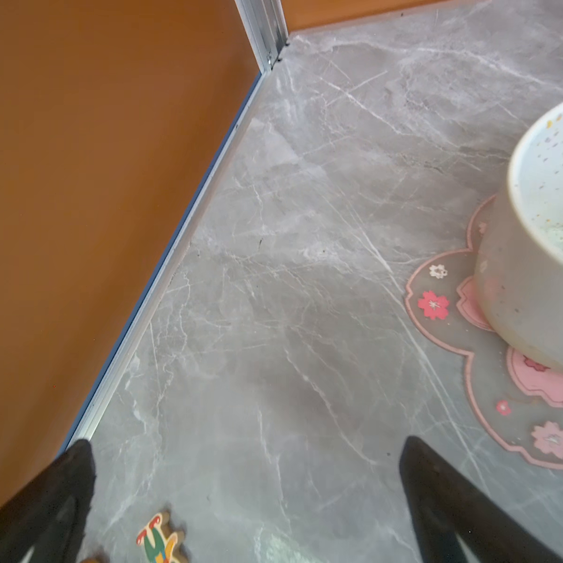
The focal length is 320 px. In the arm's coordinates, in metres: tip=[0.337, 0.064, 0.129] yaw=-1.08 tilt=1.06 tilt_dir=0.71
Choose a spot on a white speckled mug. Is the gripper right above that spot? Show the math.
White speckled mug: pixel (548, 254)
Spot straight below the gripper: (320, 469)
Error right in the picture ≈ 0.101 m
Error up in the picture ≈ 0.054 m
Picture right, in the arm's axes = (cos(yaw), sin(yaw)) = (cos(-1.08), sin(-1.08)) = (0.471, -0.882)
Picture up, in the arm's axes = (-sin(yaw), cos(yaw)) = (0.882, 0.471)
Move = error right × picture right + error up × picture up = 0.101 × (0.471, -0.882) + 0.054 × (0.882, 0.471) = (0.095, -0.064) m
Target = tip + move = (0.337, 0.064) + (0.095, -0.064) = (0.432, 0.000) m
Length of the move = √(0.095² + (-0.064)²) = 0.115 m
Lined up (within 0.02 m)? 0.115 ≥ 0.02, so no
